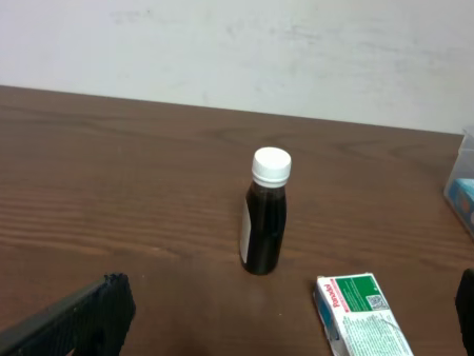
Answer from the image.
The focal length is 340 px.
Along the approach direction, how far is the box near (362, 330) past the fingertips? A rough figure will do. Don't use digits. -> ninety-six millimetres
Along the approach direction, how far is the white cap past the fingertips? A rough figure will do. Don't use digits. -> one hundred sixty-three millimetres
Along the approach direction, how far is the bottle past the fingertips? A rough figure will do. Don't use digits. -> one hundred sixty-one millimetres
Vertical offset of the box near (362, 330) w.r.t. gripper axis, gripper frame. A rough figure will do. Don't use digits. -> down: one hundred thirty-eight millimetres
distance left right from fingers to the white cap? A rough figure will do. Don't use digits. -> left: eleven millimetres
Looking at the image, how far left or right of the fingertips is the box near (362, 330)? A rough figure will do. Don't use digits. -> right: fifty-five millimetres
